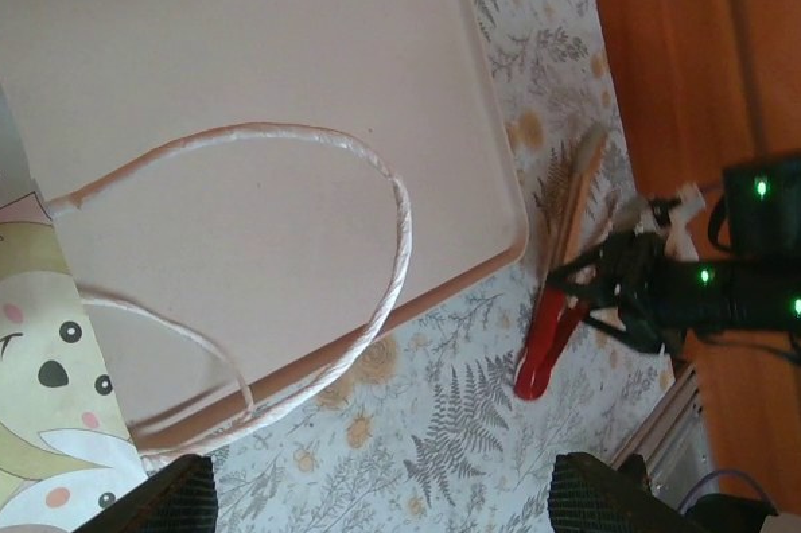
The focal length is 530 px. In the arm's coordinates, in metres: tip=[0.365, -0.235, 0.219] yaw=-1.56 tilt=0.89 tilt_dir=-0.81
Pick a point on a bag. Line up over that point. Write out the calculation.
Bag: pixel (6, 368)
Going straight down, the gripper lands at: (95, 400)
Offset right in the image ≈ -0.051 m
Offset up in the image ≈ 0.020 m
Image right, in the arm's axes = (cos(yaw), sin(yaw)) = (cos(-1.56), sin(-1.56)) = (0.011, -1.000)
Image up, in the arm's axes = (-sin(yaw), cos(yaw)) = (1.000, 0.011)
Move = offset right * image right + offset up * image up = -0.051 * (0.011, -1.000) + 0.020 * (1.000, 0.011) = (0.019, 0.051) m
Target = tip + move = (0.365, -0.235) + (0.019, 0.051) = (0.384, -0.184) m
Length of the move = sqrt(0.019^2 + 0.051^2) = 0.054 m
Lined up already (within 0.02 m)? 0.054 >= 0.02, so no
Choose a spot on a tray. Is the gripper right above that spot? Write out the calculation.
Tray: pixel (279, 70)
Going straight down, the gripper lands at: (95, 400)
Offset right in the image ≈ 0.095 m
Offset up in the image ≈ 0.199 m
Image right, in the arm's axes = (cos(yaw), sin(yaw)) = (cos(-1.56), sin(-1.56)) = (0.011, -1.000)
Image up, in the arm's axes = (-sin(yaw), cos(yaw)) = (1.000, 0.011)
Move = offset right * image right + offset up * image up = 0.095 * (0.011, -1.000) + 0.199 * (1.000, 0.011) = (0.200, -0.093) m
Target = tip + move = (0.365, -0.235) + (0.200, -0.093) = (0.565, -0.328) m
Length of the move = sqrt(0.200^2 + (-0.093)^2) = 0.221 m
Lined up (within 0.02 m)? 0.221 >= 0.02, so no
